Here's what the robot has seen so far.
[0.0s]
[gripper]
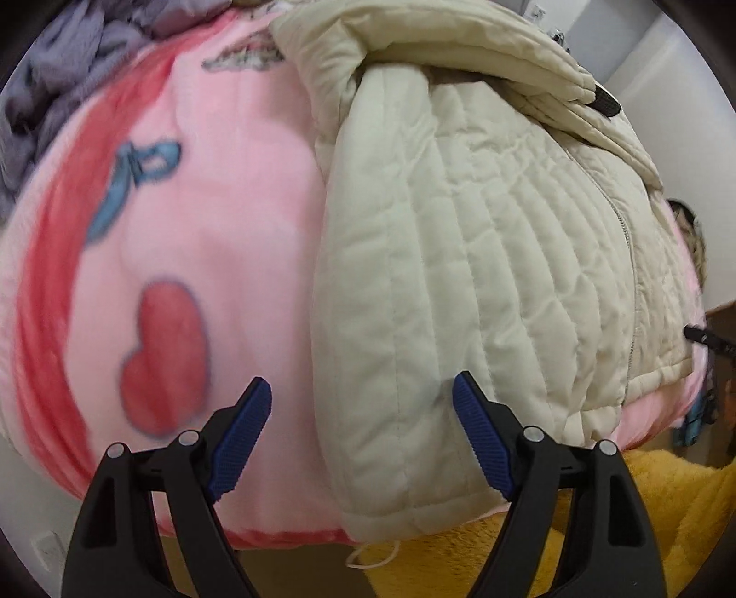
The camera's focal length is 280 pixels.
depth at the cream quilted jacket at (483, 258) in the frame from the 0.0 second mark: 4.7 inches
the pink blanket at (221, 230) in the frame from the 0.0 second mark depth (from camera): 5.5 inches
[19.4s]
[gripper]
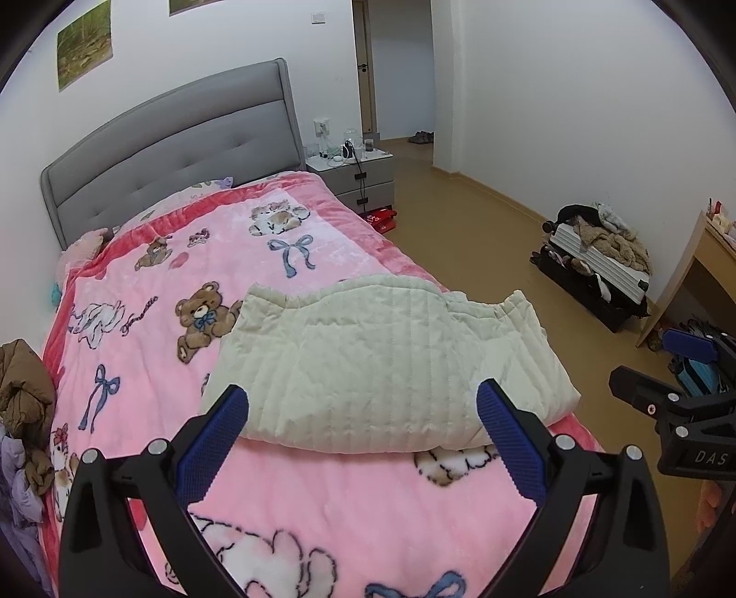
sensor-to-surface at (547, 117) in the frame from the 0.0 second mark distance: 7.6 inches
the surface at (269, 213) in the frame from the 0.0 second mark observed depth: 5.8 inches
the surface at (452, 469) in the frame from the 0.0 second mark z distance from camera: 3.6 inches
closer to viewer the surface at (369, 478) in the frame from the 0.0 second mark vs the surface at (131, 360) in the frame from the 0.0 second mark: the surface at (369, 478) in the frame from the 0.0 second mark
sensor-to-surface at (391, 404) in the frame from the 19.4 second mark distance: 12.8 inches
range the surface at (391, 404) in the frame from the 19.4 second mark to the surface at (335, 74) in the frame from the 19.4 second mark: 71.2 inches
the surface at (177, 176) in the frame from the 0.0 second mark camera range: 5.6 inches
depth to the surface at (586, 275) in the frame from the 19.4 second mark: 40.2 inches
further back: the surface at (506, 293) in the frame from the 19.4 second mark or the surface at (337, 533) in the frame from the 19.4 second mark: the surface at (506, 293) in the frame from the 19.4 second mark
